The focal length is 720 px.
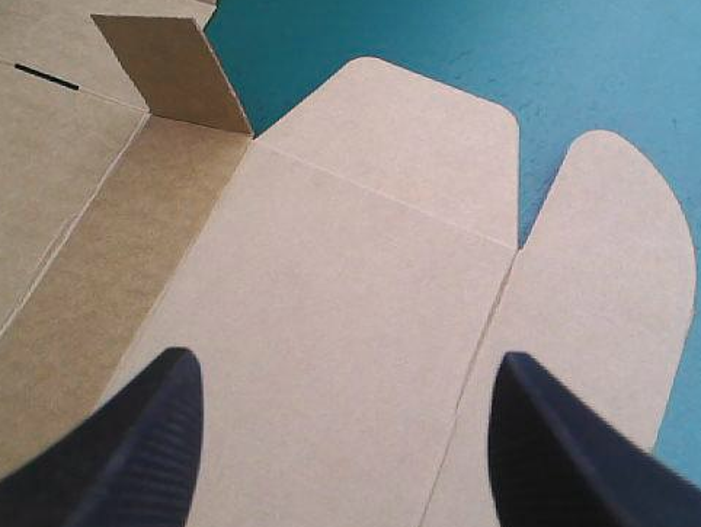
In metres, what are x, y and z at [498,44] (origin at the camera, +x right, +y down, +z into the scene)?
(0.104, -0.155, 0.502)

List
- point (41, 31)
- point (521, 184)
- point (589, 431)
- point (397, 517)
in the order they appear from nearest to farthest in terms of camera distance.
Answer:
point (589, 431), point (397, 517), point (521, 184), point (41, 31)

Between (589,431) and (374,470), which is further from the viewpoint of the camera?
(374,470)

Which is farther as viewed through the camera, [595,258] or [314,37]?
[314,37]

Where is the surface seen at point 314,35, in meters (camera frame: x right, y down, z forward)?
(-0.026, -0.169, 0.522)

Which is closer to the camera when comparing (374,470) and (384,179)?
(374,470)

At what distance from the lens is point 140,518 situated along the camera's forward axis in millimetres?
93

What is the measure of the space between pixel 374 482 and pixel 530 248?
0.167 metres

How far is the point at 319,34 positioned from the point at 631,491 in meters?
0.484

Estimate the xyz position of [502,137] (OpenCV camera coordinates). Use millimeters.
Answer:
(101, -84, 475)

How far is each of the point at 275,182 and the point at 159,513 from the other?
38.8 centimetres

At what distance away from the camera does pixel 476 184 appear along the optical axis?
465mm

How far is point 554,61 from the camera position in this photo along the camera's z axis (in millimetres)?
492

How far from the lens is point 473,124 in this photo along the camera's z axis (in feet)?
1.577

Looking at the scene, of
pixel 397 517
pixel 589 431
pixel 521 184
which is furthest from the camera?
pixel 521 184

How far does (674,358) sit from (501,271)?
105 millimetres

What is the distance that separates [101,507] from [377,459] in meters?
0.341

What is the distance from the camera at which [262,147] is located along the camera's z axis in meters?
0.489

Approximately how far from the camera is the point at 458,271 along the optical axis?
444mm

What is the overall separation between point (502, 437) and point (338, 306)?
1.074 feet

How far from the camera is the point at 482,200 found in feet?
1.509

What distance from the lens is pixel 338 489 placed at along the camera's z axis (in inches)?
15.87

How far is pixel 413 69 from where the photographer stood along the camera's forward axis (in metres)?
0.502
